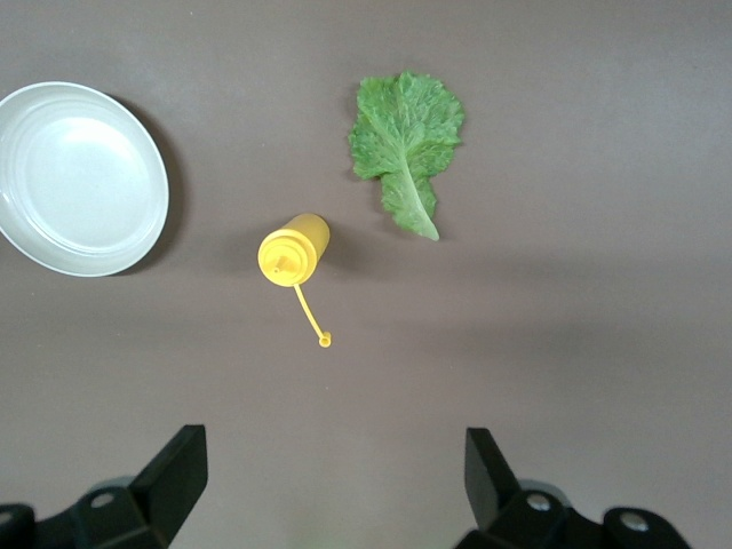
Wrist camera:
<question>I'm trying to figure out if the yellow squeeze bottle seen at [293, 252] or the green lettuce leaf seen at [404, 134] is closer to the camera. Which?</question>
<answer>the yellow squeeze bottle</answer>
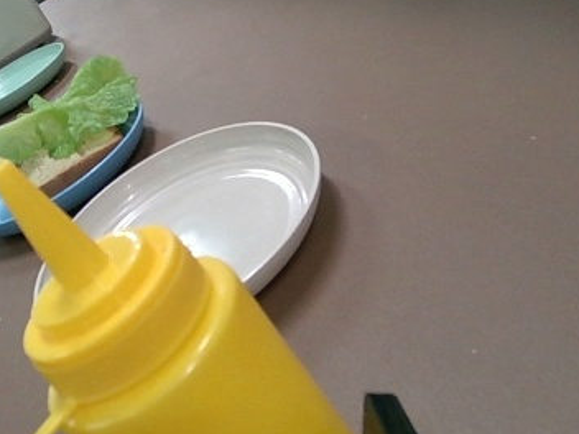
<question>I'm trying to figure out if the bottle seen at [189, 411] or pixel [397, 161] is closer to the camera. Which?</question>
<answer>the bottle seen at [189, 411]</answer>
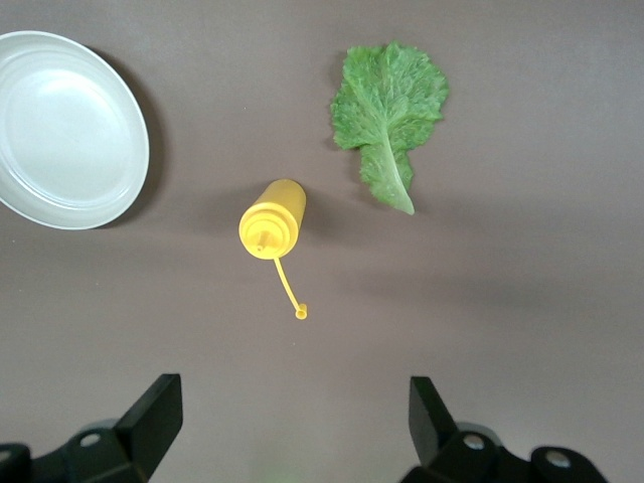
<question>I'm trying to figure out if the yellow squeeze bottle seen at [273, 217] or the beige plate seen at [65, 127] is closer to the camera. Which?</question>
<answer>the yellow squeeze bottle</answer>
